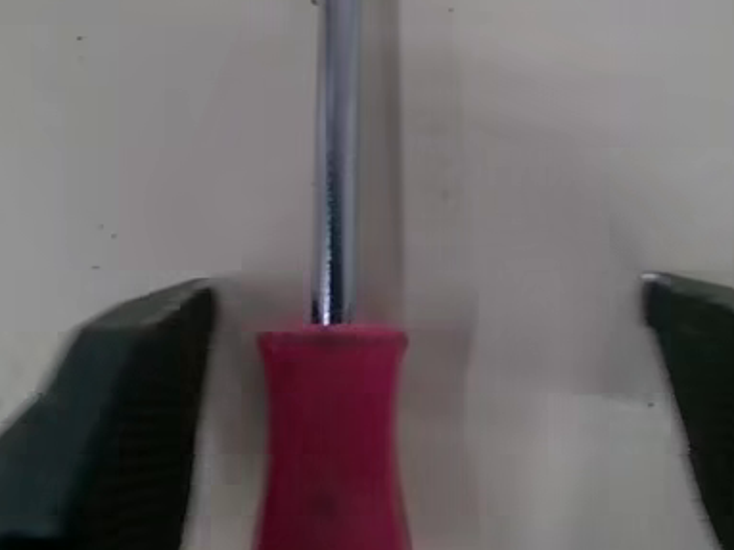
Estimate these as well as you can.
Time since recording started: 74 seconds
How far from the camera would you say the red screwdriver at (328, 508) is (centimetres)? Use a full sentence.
The estimated depth of the red screwdriver at (328, 508) from the camera is 8.6 centimetres.
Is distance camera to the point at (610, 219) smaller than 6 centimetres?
No.
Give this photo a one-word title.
Screwdriver
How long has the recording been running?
74 seconds
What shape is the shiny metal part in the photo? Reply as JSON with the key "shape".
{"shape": "long, thin, straight rod"}
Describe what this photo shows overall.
A tool that looks like a screwdriver, with a pinkish-red handle and a shiny metal shaft, lies on a pale surface with a few dark specks. Dark, blurry gripper fingers reach in from the left and right edges.
